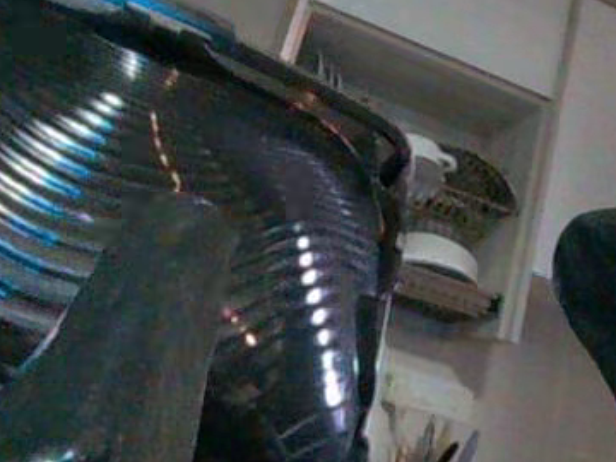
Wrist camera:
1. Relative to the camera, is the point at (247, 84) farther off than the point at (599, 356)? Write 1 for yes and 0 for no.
1
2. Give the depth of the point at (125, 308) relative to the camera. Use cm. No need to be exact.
About 7 centimeters from the camera.
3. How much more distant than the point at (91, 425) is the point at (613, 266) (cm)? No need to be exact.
Around 2 centimeters, I think.
